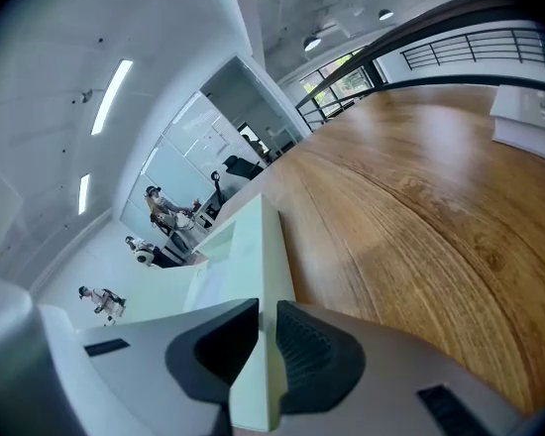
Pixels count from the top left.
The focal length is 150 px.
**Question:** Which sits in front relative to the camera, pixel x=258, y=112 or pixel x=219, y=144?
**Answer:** pixel x=219, y=144

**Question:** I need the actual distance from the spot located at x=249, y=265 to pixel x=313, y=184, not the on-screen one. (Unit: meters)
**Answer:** 0.23

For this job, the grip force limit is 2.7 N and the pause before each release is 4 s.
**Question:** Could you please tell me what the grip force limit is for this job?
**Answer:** 2.7 N

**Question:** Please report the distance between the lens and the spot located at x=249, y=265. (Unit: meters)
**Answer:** 0.14

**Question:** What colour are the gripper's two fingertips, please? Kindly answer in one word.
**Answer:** Black

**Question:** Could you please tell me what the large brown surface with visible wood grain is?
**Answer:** It appears to be a wooden tabletop.

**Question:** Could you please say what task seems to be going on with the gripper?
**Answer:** The gripper seems to be handling or reaching for a pale, box-like object beside the wooden surface.

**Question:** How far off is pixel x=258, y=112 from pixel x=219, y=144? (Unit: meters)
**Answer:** 3.07

